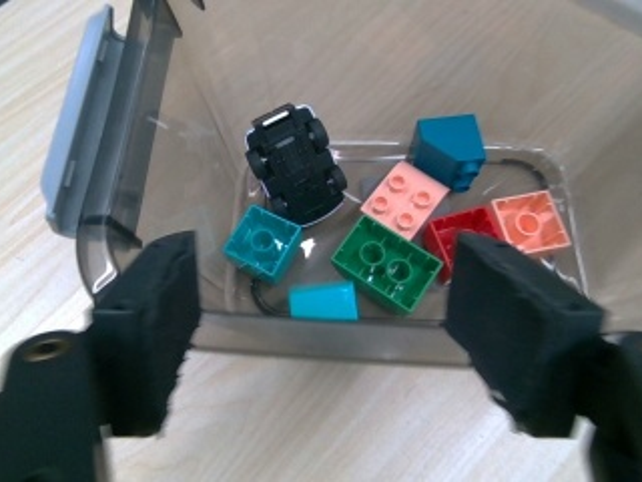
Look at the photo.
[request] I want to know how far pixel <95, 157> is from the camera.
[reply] Somewhere near 0.137 m.
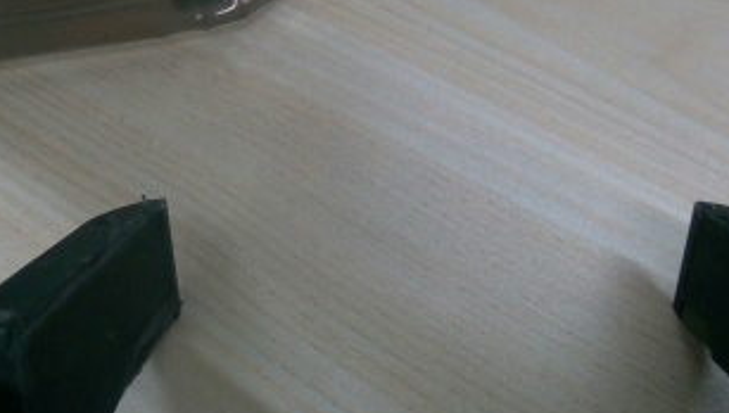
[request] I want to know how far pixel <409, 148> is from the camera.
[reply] Somewhere near 0.113 m.
